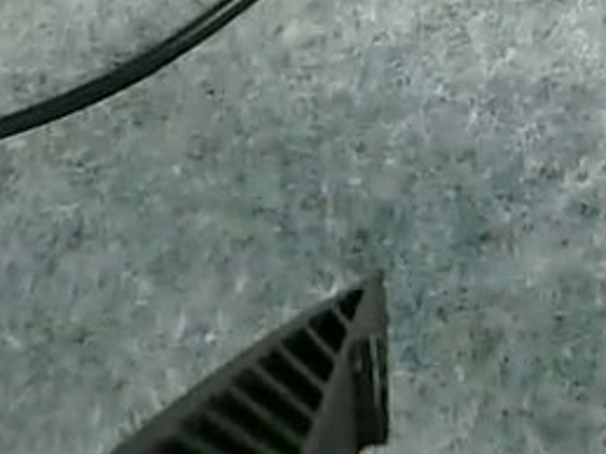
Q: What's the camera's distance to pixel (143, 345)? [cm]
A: 23.4 cm
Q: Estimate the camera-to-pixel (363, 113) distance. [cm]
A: 22.8 cm
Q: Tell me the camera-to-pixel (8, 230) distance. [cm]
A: 24.5 cm
